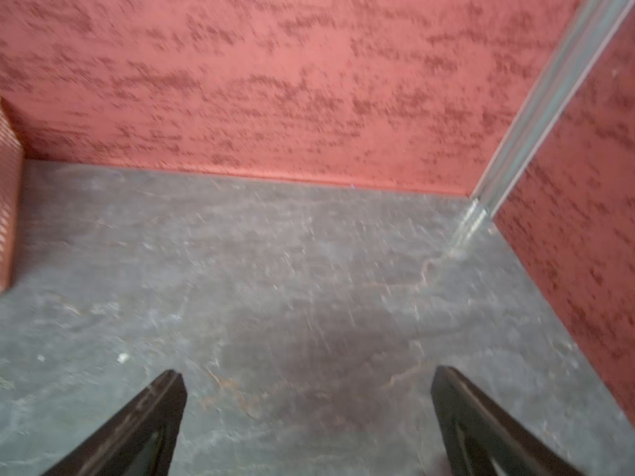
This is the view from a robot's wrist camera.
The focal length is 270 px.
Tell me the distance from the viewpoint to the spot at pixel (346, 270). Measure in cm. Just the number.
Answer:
32.9
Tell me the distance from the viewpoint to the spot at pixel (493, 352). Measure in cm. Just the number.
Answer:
27.8
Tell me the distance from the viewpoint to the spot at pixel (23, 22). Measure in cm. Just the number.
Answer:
32.1
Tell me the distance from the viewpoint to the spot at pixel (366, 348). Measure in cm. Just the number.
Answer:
26.4
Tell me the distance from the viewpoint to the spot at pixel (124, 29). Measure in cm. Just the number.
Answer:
33.1
